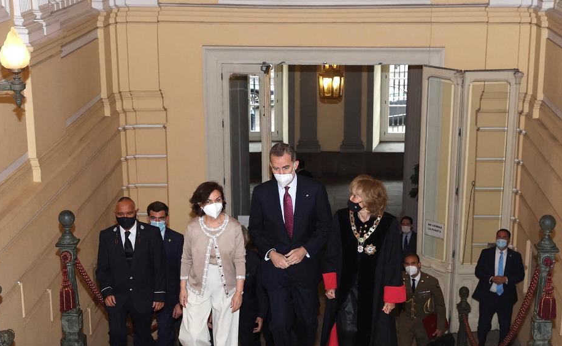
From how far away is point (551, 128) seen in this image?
9.77m

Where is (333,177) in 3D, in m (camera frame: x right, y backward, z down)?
(1.11, -19.09, 0.10)

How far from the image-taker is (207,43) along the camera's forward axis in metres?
11.3

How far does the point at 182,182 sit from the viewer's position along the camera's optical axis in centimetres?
1169

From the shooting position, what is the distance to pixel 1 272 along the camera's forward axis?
7164 mm

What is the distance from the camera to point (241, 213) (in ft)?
42.8

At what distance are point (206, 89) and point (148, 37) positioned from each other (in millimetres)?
969

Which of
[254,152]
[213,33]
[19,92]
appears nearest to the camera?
[19,92]

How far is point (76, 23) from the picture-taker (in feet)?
31.3

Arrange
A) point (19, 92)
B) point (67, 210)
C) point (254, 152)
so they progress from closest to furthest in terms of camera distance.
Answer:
1. point (19, 92)
2. point (67, 210)
3. point (254, 152)

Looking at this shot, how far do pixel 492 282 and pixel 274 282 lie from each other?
396 cm

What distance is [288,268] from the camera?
6.60m

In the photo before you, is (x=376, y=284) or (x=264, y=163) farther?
(x=264, y=163)

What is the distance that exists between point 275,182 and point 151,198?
17.6ft

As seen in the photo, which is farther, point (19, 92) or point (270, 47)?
point (270, 47)

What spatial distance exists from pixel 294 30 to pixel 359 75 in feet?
26.2

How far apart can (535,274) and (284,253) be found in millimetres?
1891

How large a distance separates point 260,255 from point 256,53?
201 inches

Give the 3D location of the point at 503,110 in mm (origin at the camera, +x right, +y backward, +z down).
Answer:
(2676, -10784, -753)

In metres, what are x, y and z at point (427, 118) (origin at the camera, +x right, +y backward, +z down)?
(1.82, -11.14, -0.68)

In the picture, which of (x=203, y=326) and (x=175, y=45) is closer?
(x=203, y=326)

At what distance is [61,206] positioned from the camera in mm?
8750

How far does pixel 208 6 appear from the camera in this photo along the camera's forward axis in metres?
11.2
